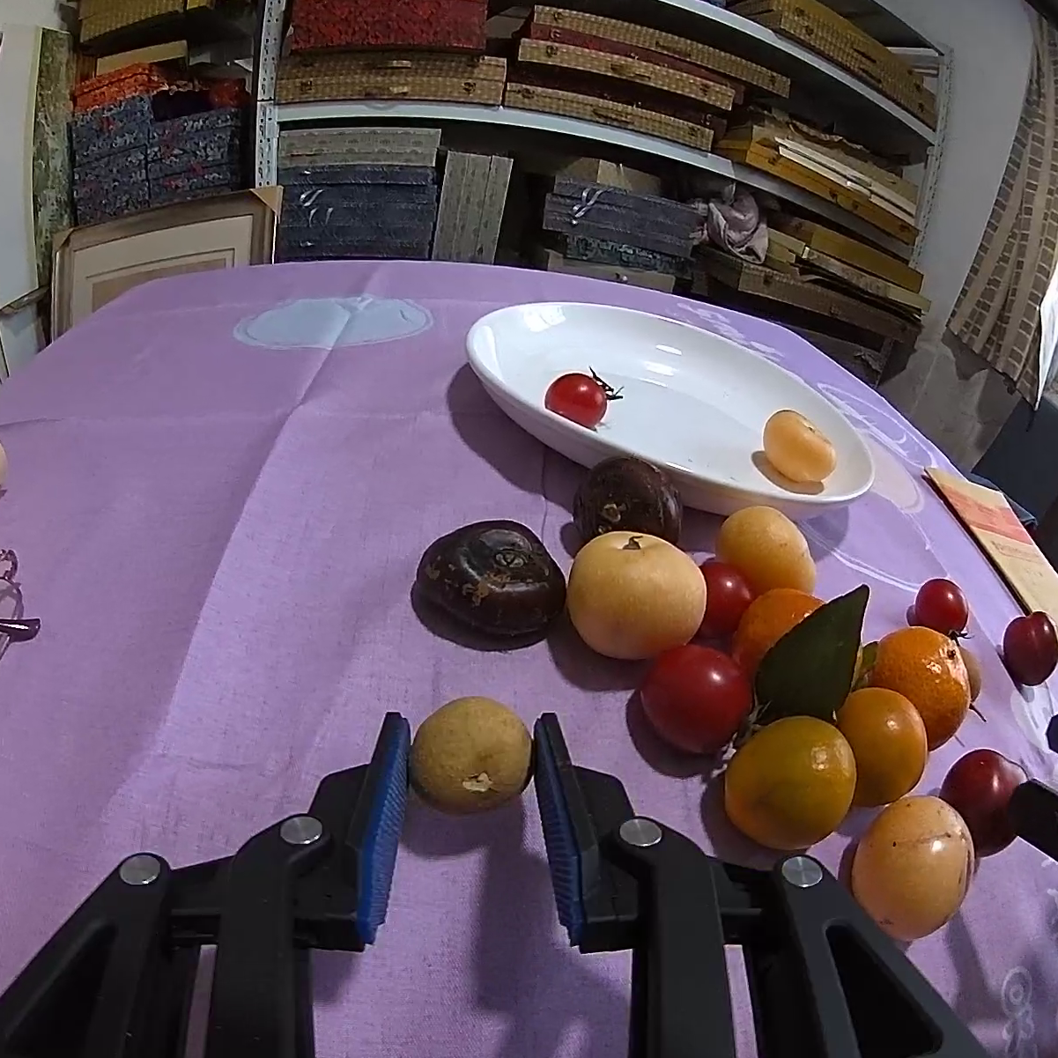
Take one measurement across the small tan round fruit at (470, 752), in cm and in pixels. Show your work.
True size: about 2.5 cm
Endpoints: (470, 697), (470, 812)
Size in the image = 812 - 697 = 115 px
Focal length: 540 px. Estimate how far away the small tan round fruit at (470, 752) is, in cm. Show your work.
Distance = focal length * true size / size in the image = 540 * 2.5 / 115 = 11.7 cm
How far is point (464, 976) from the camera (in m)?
0.10
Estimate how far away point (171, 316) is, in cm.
41.2
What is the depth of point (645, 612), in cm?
15.1
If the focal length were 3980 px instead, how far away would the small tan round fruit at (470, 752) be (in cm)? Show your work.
Distance = focal length * true size / size in the image = 3980 * 2.5 / 115 = 86.5 cm
